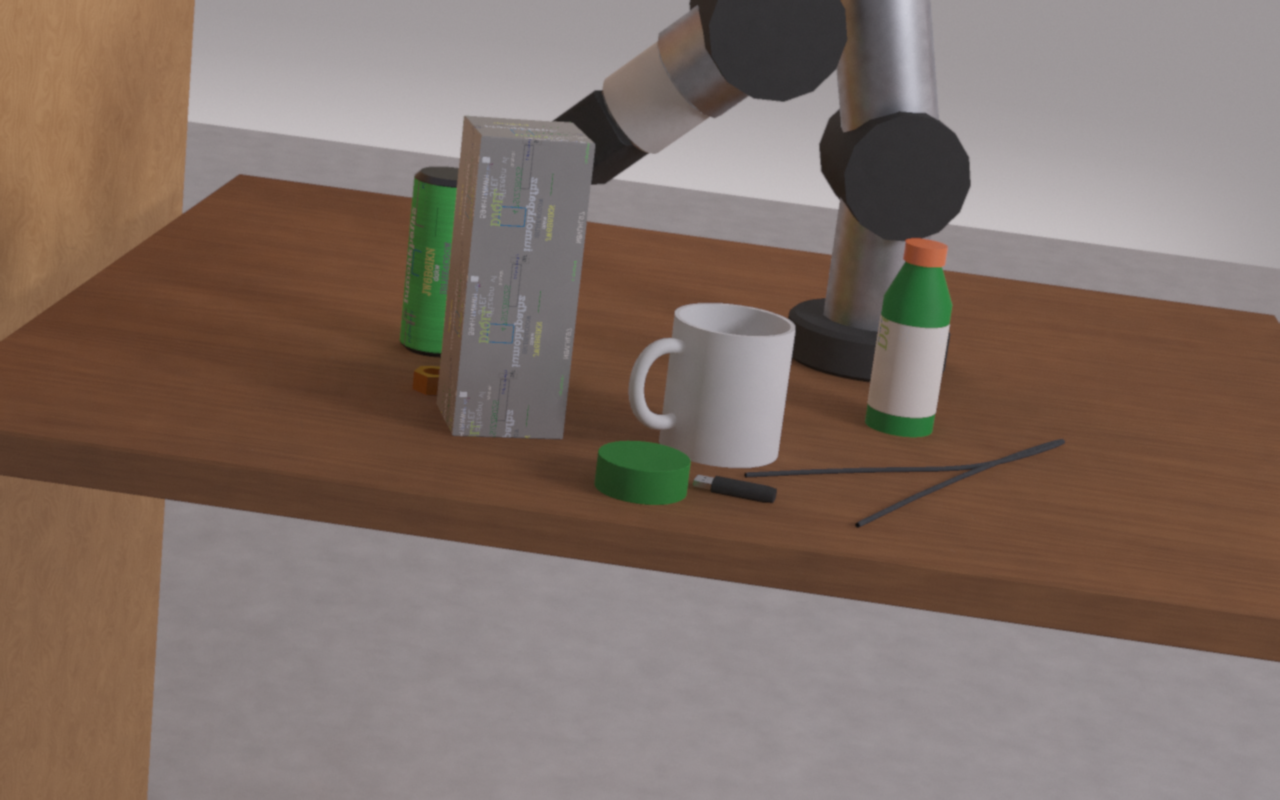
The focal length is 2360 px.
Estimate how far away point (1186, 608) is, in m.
1.426
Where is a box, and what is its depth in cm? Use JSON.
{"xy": [514, 277], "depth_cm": 154.4}
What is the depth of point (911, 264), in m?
1.664
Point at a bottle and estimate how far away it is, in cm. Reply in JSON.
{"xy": [911, 344], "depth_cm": 166.5}
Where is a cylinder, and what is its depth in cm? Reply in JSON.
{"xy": [642, 472], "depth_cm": 147.5}
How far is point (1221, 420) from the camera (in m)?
1.822
